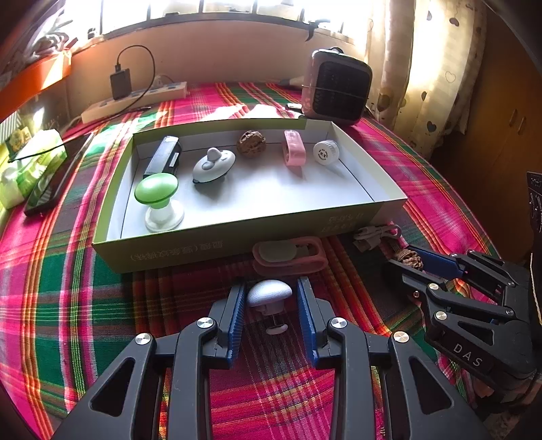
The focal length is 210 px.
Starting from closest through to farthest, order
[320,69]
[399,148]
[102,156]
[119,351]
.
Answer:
[119,351], [102,156], [320,69], [399,148]

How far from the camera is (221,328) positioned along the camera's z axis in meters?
0.077

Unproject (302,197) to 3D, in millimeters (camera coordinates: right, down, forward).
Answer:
(28, -30, 185)

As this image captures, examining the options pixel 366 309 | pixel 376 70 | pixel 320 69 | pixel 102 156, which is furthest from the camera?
pixel 376 70

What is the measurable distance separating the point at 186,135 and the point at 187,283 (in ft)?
0.513

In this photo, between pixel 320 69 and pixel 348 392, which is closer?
pixel 348 392

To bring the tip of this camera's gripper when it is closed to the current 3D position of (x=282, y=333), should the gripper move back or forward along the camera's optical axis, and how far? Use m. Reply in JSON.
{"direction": "back", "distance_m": 0.019}

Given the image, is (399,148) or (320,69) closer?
(320,69)

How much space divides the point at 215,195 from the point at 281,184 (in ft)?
0.202

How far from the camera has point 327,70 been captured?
0.245 metres

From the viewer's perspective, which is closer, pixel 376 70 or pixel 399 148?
pixel 399 148

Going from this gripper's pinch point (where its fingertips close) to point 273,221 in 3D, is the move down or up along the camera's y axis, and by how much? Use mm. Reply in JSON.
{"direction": "up", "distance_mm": 39}

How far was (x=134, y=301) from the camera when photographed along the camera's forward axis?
0.354 feet

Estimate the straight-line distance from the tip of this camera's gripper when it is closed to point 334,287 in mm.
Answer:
44

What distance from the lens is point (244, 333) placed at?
0.110 m

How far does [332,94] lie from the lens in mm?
276

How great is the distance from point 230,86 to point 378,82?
14.97 inches

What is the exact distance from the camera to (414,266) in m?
0.130

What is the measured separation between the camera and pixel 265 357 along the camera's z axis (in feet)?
0.334

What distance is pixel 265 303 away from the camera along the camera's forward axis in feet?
0.342

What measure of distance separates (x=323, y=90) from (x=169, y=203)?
288 millimetres

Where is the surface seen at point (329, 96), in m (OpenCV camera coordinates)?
(0.095, -0.217, 0.279)

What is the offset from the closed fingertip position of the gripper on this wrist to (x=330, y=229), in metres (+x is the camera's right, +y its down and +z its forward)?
(0.043, -0.035, 0.016)

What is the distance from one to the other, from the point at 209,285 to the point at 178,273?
0.022 meters

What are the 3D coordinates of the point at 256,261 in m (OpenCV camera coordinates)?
(-0.008, 0.018, 0.122)

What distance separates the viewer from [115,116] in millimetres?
285

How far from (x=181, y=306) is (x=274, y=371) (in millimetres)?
67
